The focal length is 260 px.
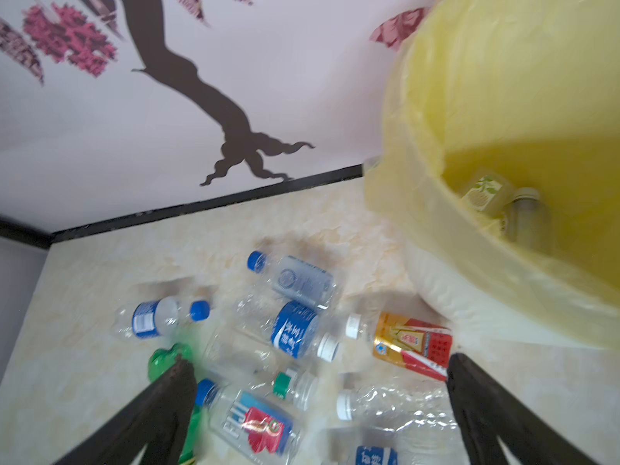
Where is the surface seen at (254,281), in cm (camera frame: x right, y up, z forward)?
(-9.8, -8.0, 47.2)

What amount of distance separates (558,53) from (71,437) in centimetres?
82.1

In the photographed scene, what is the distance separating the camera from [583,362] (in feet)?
1.03

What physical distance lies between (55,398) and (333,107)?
684 mm

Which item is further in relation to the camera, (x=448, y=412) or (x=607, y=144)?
(x=448, y=412)

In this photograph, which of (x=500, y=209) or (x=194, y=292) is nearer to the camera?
(x=500, y=209)

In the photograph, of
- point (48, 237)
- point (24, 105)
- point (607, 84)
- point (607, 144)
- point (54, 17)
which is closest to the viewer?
point (607, 84)

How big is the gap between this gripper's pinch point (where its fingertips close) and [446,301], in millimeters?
224

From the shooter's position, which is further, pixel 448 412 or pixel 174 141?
pixel 174 141

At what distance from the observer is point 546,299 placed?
109 millimetres

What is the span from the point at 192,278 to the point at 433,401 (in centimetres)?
43.5

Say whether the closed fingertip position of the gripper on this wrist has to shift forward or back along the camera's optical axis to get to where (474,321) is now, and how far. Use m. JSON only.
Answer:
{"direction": "forward", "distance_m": 0.160}

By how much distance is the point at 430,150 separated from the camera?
0.14 m

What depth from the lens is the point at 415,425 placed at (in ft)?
1.11

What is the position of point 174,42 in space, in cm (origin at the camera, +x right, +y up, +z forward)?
(-16.8, 22.3, 32.2)

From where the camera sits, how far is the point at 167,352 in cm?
41.7

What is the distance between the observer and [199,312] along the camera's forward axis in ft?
1.44

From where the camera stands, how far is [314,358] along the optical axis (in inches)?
15.69

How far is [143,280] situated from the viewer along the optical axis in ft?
1.77

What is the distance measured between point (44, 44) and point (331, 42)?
1.138 feet

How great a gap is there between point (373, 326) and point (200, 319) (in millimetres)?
283

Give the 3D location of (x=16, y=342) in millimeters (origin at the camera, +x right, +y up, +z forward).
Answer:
(-600, -211, 569)

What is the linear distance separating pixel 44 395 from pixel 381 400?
0.60 meters

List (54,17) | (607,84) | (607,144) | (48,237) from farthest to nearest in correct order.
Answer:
(48,237) > (54,17) > (607,144) > (607,84)

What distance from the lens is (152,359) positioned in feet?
1.37

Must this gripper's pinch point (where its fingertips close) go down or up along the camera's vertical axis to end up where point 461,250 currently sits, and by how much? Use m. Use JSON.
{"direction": "up", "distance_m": 0.038}

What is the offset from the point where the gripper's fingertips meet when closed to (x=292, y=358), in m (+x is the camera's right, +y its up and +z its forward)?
(-0.029, -0.132, 0.310)
